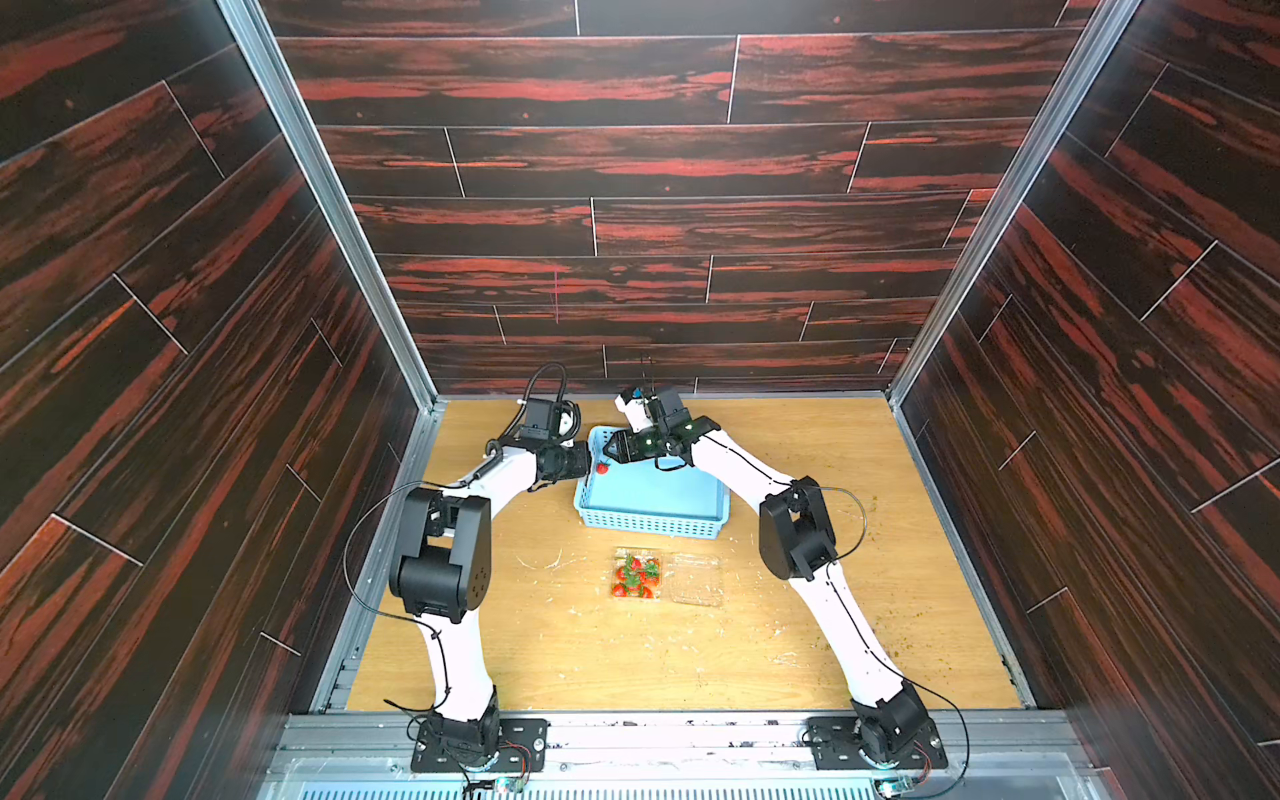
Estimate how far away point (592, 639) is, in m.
0.858
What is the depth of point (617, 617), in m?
0.883
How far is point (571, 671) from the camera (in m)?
0.825
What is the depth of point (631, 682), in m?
0.815
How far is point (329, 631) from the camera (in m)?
0.886
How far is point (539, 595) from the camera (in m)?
0.910
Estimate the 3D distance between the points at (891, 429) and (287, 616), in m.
1.263
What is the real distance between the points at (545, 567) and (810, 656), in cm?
50.5
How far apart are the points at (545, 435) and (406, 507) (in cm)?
29.0
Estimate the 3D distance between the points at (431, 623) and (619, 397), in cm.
56.4
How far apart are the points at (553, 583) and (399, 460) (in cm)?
50.8
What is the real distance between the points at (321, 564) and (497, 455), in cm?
46.2
